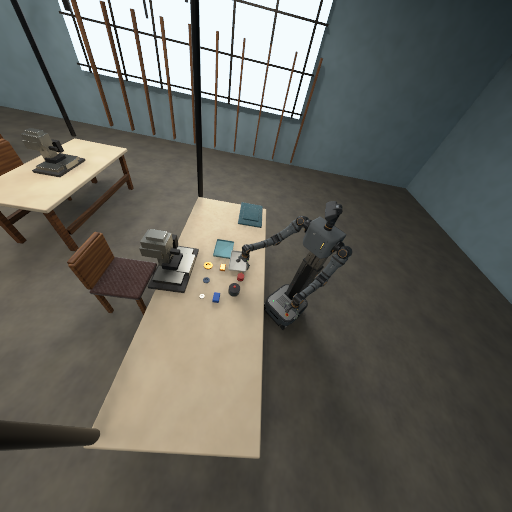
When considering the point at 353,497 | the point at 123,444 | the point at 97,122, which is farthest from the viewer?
the point at 97,122

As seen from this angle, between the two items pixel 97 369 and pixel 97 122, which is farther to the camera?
pixel 97 122

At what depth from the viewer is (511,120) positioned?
4035 mm

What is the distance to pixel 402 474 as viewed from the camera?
182.3cm

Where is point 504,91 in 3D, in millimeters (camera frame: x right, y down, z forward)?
(5248, -3474, 4227)

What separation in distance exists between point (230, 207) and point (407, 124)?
561.4cm

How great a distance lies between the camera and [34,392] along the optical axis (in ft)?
5.772

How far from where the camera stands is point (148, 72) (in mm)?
4588

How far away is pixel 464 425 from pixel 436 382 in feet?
1.332

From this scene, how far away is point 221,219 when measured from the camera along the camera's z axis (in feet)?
8.571

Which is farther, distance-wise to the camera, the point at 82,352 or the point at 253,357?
the point at 82,352

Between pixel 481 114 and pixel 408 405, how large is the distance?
6472 millimetres

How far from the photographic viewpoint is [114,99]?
5.116m

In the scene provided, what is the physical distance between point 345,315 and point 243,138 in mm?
5253

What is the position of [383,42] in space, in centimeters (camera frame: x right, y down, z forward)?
(265.7, -445.0, 417.2)

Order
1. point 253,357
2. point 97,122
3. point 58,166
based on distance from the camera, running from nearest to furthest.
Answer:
point 253,357
point 58,166
point 97,122

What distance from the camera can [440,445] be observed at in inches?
79.52

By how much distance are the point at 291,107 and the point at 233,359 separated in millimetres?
5701

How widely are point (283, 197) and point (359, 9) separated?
3.748m

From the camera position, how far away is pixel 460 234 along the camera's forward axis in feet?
15.229

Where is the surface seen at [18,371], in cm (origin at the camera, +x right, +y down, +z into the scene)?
(-217.6, 105.8, 183.4)

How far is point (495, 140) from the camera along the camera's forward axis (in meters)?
4.251
